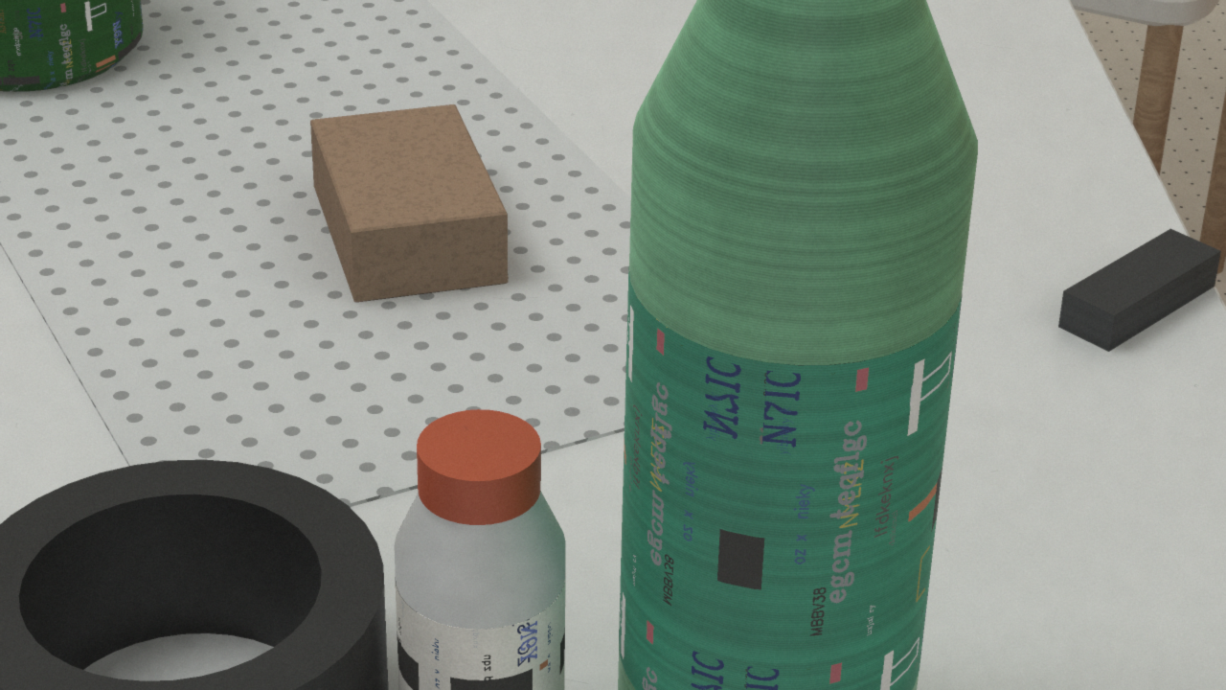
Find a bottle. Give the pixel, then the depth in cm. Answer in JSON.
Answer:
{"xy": [480, 562], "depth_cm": 58.6}

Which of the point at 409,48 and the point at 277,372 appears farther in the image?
the point at 409,48

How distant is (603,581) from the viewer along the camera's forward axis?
0.703 m

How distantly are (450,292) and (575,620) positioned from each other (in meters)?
0.178

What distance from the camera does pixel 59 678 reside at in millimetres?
590

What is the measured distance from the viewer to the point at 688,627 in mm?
575

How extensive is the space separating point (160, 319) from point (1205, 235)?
1.792 m

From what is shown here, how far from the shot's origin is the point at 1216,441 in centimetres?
76.8

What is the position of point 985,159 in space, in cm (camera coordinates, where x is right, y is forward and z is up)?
(14.0, 92.2, 7.0)

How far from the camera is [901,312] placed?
1.727 ft

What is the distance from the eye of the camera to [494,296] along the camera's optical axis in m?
0.830

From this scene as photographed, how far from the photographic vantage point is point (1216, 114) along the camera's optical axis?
2753 millimetres

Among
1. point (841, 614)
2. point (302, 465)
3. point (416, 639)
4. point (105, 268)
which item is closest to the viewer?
point (841, 614)

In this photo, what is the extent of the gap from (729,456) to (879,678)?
0.259 ft

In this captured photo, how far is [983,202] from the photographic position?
89.4 cm

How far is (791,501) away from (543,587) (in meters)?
0.079

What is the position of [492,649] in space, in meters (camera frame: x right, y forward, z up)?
(-0.029, 0.597, -0.074)

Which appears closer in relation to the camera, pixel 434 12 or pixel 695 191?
pixel 695 191
